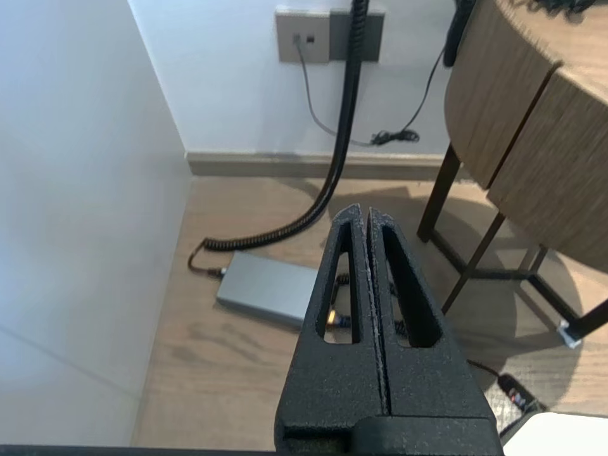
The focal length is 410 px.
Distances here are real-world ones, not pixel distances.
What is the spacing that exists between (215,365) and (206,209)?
1.170ft

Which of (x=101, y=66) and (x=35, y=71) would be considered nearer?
(x=35, y=71)

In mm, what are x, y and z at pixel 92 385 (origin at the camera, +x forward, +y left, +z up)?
(598, 300, -223)

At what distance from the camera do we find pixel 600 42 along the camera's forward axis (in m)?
0.31

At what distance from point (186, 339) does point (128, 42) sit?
53.3cm

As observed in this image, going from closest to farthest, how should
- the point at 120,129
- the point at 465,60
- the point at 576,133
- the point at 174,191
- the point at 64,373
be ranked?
the point at 576,133 < the point at 465,60 < the point at 64,373 < the point at 120,129 < the point at 174,191

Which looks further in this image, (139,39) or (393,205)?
(393,205)

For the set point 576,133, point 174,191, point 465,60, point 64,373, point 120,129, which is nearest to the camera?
point 576,133

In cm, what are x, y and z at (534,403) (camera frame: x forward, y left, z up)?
(51.6, -30.2, -23.1)

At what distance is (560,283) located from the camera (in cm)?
82.8

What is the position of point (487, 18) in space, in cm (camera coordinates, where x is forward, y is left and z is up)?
(34.7, -16.0, 18.2)

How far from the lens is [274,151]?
948mm

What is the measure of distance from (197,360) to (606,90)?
747 mm

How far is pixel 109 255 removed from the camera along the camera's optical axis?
635 mm

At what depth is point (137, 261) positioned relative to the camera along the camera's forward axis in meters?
0.73

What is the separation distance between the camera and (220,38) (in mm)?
705

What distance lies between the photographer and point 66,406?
0.54 meters

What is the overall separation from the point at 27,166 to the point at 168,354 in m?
0.46

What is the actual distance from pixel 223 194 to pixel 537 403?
0.75 metres

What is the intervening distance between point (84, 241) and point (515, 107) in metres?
0.54

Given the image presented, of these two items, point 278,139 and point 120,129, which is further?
point 278,139

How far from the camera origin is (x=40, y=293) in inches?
18.96

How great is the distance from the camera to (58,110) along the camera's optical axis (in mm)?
503
